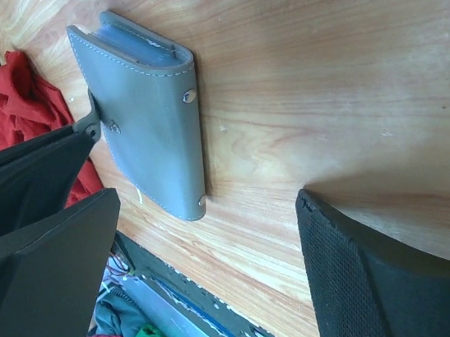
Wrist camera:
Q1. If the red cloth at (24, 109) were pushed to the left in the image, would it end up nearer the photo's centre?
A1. No

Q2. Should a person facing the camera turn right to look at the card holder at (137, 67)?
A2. Yes

